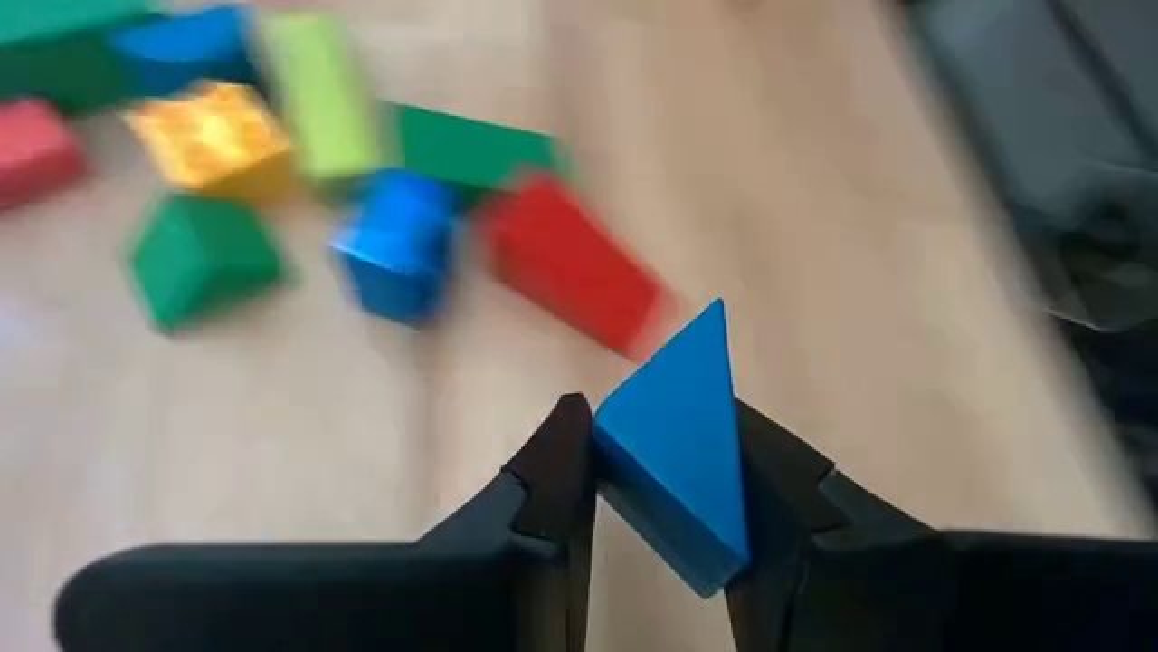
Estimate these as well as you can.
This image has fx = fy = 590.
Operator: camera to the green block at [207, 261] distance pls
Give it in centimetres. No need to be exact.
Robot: 16cm
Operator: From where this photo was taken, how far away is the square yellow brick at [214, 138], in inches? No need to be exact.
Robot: 7in
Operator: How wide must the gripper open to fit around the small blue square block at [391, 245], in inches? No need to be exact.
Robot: 1in
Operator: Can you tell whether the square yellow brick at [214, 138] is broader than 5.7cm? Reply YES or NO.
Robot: NO
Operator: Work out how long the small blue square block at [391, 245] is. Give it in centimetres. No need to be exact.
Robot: 4cm
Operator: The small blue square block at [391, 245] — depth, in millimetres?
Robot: 156mm
